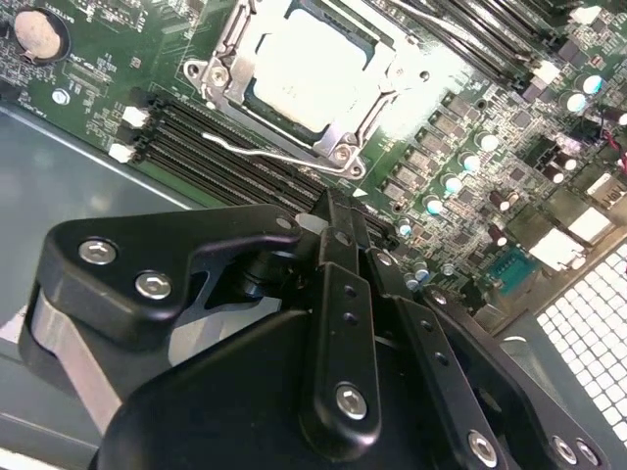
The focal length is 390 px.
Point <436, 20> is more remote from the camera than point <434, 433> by 10.2 cm.
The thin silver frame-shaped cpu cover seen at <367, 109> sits 18.5 cm from the camera.
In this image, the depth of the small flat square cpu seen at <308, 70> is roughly 17.5 cm.
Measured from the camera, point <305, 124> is 18.7 cm away.
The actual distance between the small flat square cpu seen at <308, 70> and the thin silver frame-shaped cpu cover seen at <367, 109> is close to 3.3 cm.
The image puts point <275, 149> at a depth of 20.1 cm.
